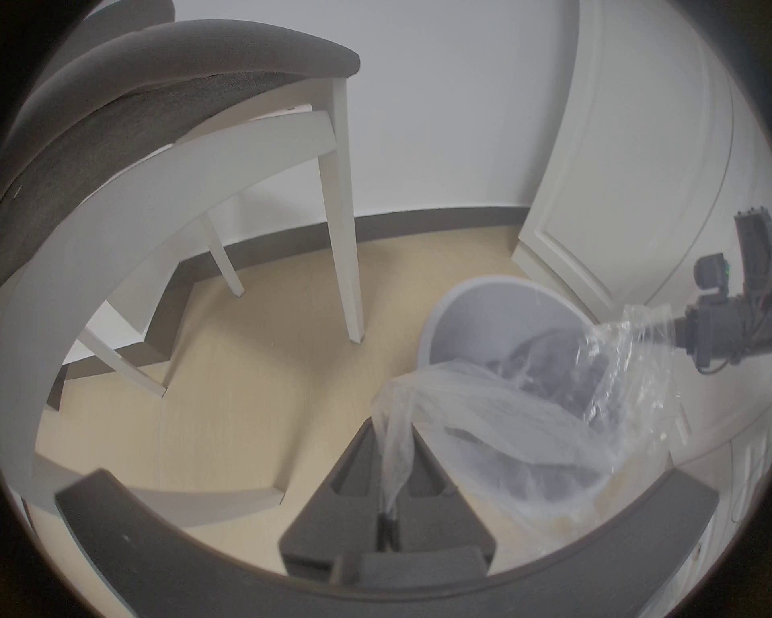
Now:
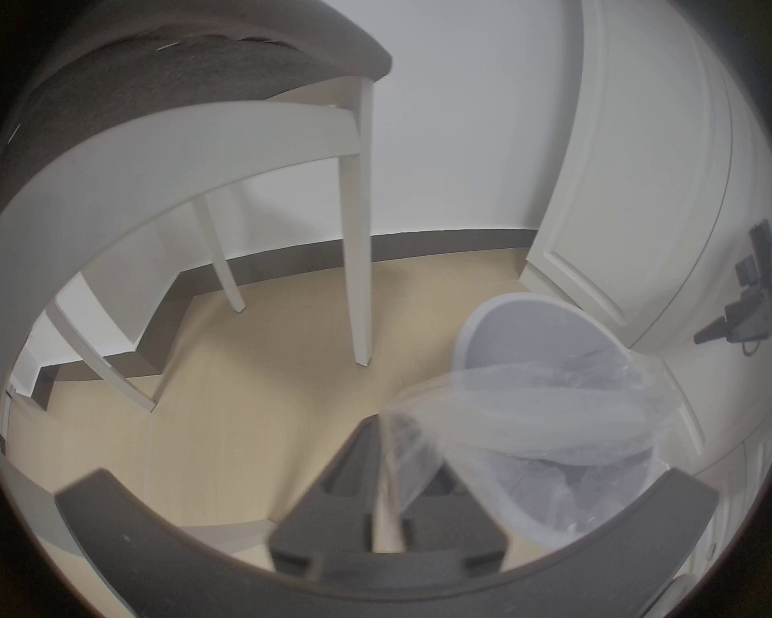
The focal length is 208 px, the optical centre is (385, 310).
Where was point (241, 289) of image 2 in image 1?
[240, 274]
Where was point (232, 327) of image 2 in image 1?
[232, 311]
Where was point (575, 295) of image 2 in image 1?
[564, 274]
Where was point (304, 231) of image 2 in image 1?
[297, 214]
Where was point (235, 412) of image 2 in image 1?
[240, 390]
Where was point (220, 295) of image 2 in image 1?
[220, 280]
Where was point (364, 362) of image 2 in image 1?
[357, 339]
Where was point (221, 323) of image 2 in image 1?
[222, 308]
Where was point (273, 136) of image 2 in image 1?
[252, 154]
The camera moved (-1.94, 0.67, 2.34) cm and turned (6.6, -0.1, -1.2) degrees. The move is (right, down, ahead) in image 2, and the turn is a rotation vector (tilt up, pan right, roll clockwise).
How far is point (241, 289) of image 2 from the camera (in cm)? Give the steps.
Same point in image 1: (240, 274)
Lens distortion: too large to triangulate
Estimated depth ≈ 55.0 cm
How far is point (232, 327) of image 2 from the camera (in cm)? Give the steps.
Same point in image 1: (232, 311)
Lens distortion: too large to triangulate
Estimated depth ≈ 44.7 cm
